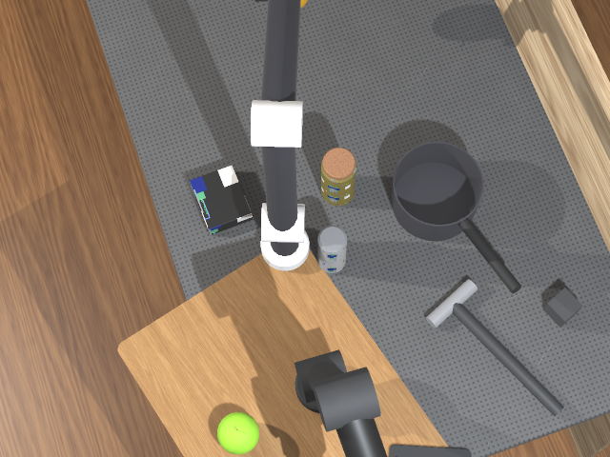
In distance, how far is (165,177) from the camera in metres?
2.42

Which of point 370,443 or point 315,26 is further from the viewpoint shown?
point 315,26

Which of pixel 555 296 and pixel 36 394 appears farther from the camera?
pixel 36 394

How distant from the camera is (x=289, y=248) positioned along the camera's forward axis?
228.9 cm

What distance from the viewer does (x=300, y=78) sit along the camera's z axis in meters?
2.49

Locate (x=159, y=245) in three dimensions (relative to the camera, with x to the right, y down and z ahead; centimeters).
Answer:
(-38.6, 4.4, 328.4)

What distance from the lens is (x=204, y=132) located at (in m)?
2.45

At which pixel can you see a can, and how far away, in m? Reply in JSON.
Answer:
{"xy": [332, 248], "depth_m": 2.230}

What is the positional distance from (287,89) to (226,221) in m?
0.52

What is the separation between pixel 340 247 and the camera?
7.319ft

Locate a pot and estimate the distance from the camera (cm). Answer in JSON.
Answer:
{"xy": [443, 199], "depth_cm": 239.8}

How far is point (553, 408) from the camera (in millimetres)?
2242

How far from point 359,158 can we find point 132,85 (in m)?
0.48

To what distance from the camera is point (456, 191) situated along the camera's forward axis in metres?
2.40

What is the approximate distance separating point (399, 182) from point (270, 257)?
0.30 meters

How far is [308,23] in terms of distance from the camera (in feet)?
8.30

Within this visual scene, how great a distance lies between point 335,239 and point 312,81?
40.6 cm

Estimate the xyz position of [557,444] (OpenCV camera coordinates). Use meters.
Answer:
(0.632, 0.541, 3.099)

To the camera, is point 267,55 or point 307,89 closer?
point 267,55
